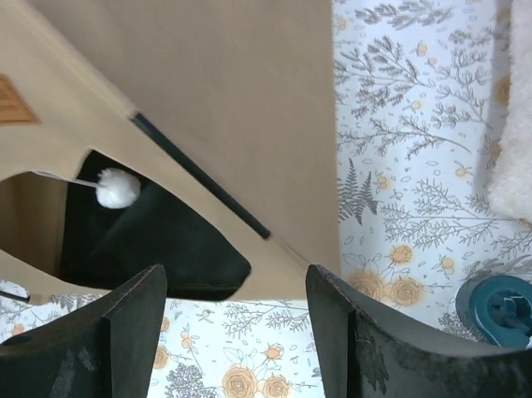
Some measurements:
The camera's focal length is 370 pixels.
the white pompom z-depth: 33.8 centimeters
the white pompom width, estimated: 3.9 centimeters
